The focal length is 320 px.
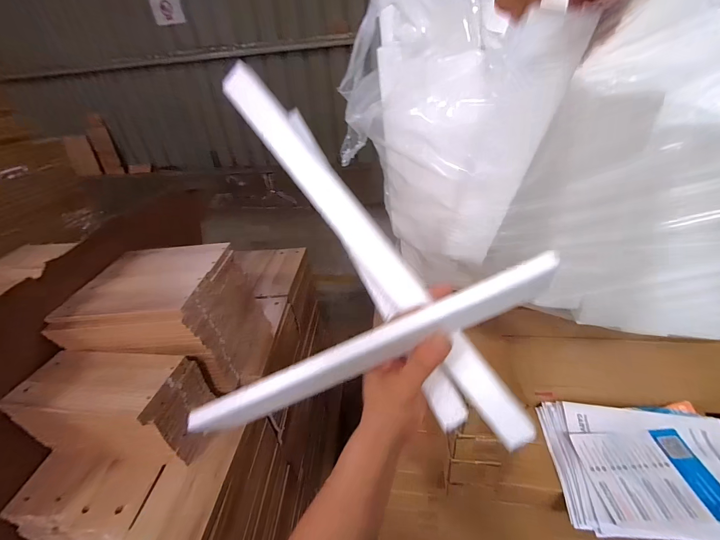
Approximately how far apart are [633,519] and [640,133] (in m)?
0.629

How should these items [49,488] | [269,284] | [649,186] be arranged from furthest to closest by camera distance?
[269,284]
[49,488]
[649,186]

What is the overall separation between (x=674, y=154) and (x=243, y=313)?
0.830 meters

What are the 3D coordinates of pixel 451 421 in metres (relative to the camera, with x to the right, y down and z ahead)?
(0.078, 0.129, 0.269)

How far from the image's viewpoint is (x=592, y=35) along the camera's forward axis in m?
0.215

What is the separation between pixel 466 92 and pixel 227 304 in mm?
693

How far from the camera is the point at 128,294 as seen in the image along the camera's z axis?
76.3 cm

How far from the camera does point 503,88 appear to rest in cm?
24.8

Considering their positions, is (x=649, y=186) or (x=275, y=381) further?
(x=649, y=186)

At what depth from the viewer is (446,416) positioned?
0.270m

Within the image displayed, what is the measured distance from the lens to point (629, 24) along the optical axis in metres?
0.221

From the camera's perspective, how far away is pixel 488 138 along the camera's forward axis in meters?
0.268

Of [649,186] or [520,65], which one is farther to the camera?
[649,186]

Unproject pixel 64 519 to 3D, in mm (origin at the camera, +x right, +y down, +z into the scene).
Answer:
(-540, 457, 580)

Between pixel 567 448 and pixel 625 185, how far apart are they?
57.5 cm

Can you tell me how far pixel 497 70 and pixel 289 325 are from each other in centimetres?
91.7

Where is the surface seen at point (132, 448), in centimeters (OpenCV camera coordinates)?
(-46.8, 36.6, 65.2)

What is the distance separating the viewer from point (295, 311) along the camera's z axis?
44.38 inches

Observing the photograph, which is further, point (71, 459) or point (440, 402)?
point (71, 459)

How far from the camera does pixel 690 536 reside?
505mm

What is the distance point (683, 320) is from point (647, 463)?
0.444 meters

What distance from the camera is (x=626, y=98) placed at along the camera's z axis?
24.3 cm

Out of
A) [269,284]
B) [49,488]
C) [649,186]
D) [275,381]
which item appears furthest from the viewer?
[269,284]
